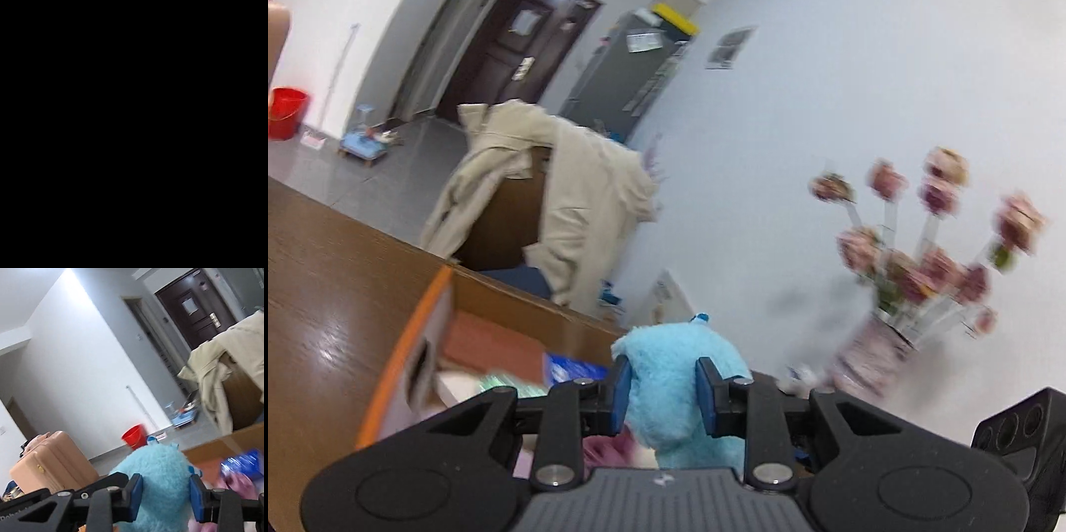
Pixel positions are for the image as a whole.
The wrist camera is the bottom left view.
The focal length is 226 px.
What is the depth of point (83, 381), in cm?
309.2
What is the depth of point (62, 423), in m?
3.715
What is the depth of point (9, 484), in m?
2.004
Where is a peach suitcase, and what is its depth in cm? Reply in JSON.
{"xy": [53, 466], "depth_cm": 59.6}
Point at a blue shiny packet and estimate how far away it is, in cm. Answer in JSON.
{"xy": [244, 463], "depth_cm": 35.4}
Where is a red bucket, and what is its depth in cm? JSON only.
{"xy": [133, 435], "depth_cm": 304.7}
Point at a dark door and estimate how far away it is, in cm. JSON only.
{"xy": [192, 308], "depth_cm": 410.5}
